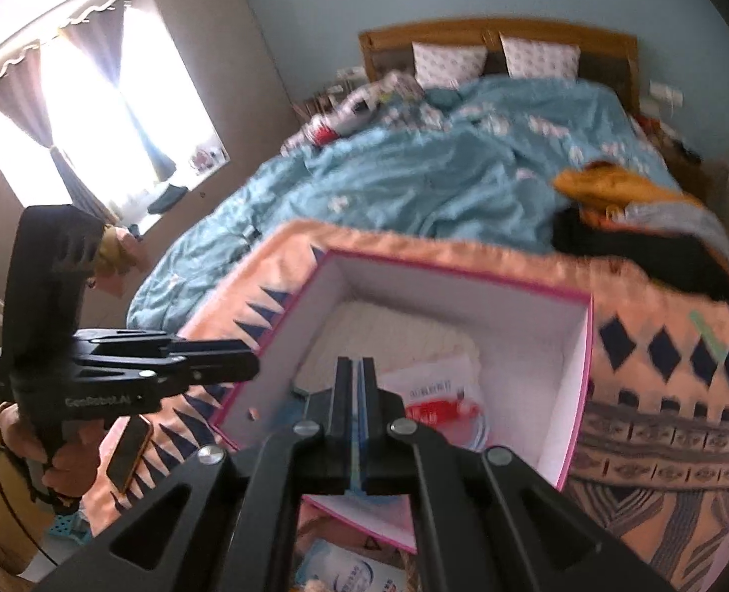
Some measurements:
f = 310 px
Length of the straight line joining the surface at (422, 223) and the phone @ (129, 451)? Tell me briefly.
Estimated: 72.6 cm.
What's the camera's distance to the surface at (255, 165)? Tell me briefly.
Roughly 232.0 cm.
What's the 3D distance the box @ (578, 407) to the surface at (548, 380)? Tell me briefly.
About 11.6 cm apart.
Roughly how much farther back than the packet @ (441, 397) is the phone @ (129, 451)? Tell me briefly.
Looks like 6.3 cm.
